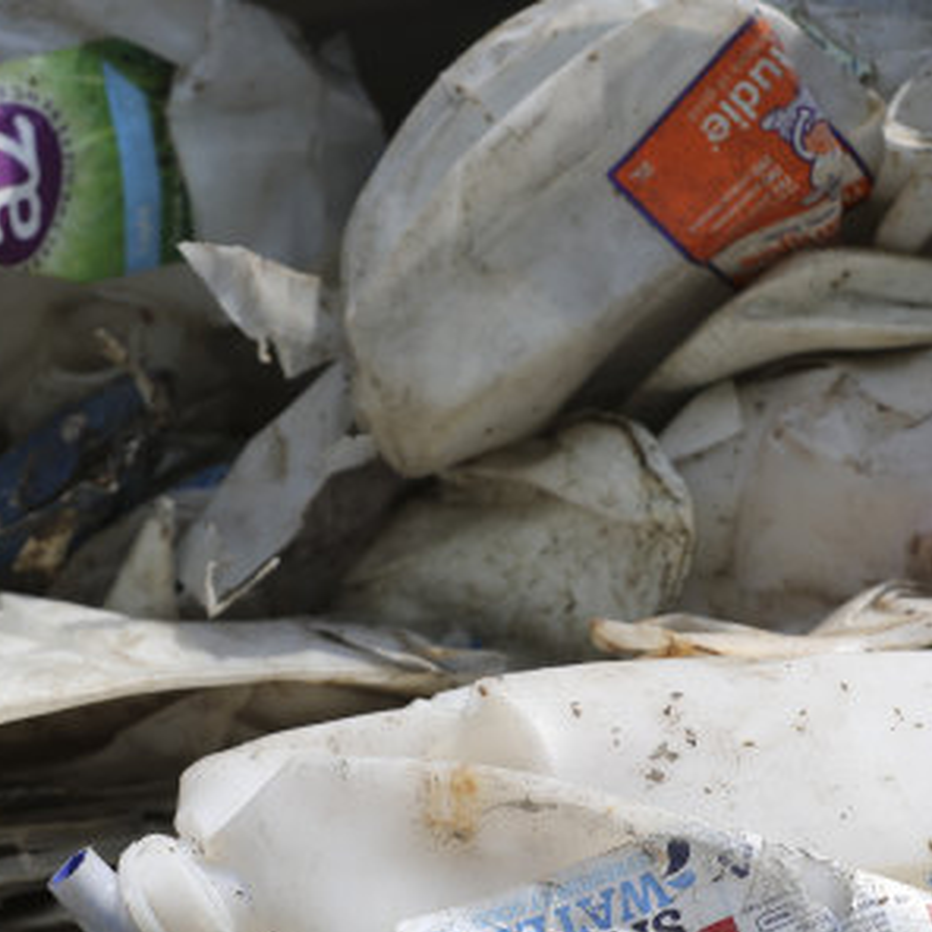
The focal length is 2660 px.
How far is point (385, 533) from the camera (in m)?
0.778
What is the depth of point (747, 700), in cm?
63.3
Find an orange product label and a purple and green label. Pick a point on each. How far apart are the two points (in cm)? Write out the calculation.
Orange product label: at (744, 162), depth ≈ 71.9 cm
Purple and green label: at (39, 162), depth ≈ 77.4 cm
Gap across the image ≈ 20.1 cm
Depth gap = 77.4 - 71.9 = 5.5 cm
Straight-line distance = sqrt(gap across the image^2 + depth gap^2) = sqrt(20.1^2 + 5.5^2) = 20.8 cm
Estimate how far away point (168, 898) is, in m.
0.595
